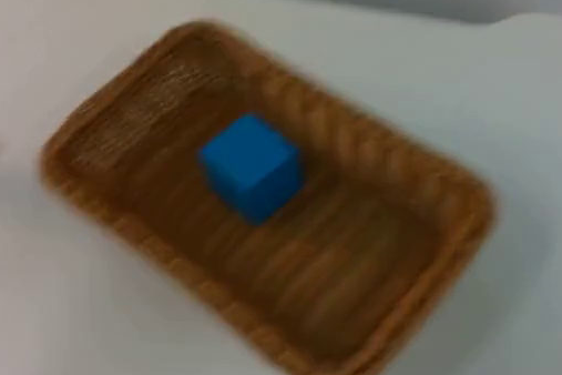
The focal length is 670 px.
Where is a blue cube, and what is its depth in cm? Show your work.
Position in the image: (252, 165)
Endpoints: (219, 134), (286, 201)
Apparent size = sqrt((286 - 219)**2 + (201 - 134)**2) = 95 px
Actual size ~ 6.7 cm
Distance from the camera = focal length * actual size / apparent size = 670 * 6.7 / 95 = 47.3 cm
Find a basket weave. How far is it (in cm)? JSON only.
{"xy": [328, 286], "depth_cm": 47.4}
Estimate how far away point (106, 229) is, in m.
0.449
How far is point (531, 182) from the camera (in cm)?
52.8
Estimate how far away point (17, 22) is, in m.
0.633
